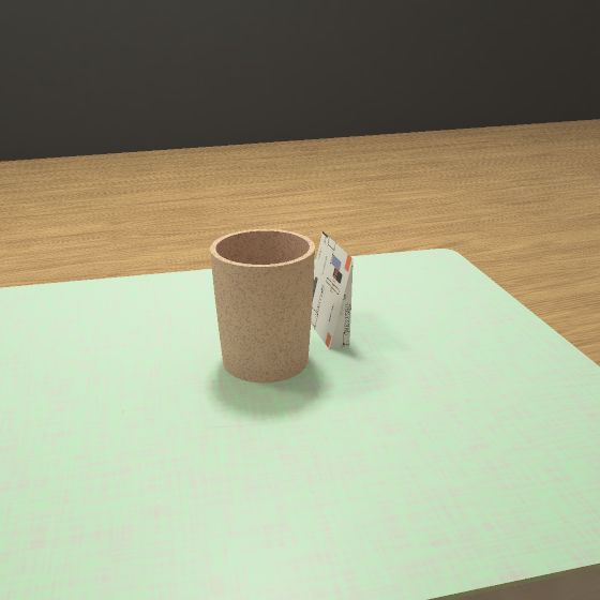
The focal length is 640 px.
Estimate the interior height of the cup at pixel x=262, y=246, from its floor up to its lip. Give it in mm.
76

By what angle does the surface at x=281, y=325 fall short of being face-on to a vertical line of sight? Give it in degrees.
87

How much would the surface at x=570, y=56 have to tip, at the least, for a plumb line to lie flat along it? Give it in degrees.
0

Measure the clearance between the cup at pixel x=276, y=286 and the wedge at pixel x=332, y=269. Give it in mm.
16

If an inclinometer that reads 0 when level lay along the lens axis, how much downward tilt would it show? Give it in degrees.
26

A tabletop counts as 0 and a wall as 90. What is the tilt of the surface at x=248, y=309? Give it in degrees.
87

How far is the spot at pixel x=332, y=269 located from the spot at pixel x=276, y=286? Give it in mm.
81

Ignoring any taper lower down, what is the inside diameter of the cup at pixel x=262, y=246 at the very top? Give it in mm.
57

